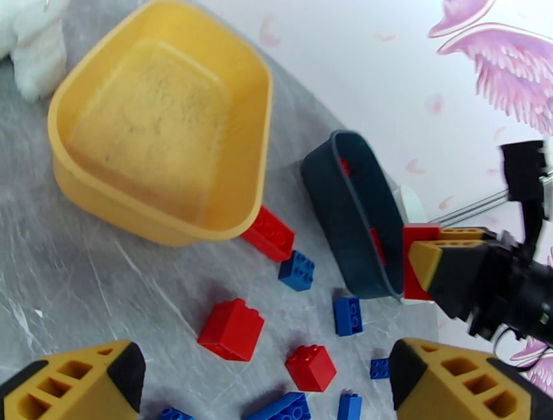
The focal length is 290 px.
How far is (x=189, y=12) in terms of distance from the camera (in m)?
0.245

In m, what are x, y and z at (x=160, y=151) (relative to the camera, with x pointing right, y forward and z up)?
(-0.094, 0.237, 0.056)

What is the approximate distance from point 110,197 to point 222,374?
0.539ft

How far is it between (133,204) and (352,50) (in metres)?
0.467

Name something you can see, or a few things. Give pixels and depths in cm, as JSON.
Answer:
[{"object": "worktop", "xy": [83, 277], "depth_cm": 16.2}]

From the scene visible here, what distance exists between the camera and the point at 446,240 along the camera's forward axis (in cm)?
20.9

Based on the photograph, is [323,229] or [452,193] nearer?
[323,229]

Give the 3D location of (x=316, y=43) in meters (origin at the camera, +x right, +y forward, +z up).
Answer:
(0.084, 0.433, 0.301)

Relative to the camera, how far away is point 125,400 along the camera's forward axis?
0.235 ft

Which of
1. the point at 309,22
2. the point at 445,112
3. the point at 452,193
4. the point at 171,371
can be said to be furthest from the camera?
the point at 452,193

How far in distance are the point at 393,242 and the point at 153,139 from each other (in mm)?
404

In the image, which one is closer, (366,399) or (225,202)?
(225,202)

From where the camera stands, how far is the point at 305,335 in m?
0.294

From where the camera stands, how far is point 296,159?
397 mm

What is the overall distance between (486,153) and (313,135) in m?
0.520

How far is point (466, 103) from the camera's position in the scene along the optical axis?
0.477 meters

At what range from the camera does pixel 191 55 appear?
293 millimetres

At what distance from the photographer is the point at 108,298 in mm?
170
